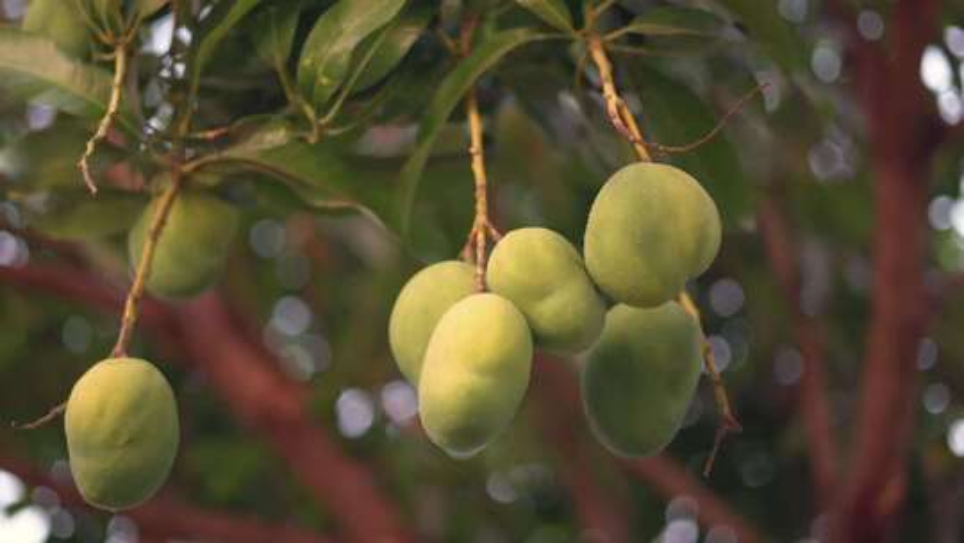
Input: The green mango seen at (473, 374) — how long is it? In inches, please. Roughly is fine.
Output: 4 in
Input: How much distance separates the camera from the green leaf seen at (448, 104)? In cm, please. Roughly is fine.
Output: 153 cm
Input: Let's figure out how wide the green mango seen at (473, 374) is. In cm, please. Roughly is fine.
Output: 6 cm
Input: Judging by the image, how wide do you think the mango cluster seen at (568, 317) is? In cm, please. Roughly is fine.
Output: 21 cm
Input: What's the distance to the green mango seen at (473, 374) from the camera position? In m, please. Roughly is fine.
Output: 1.35 m
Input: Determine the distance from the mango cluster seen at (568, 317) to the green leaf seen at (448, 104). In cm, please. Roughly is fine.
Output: 21 cm
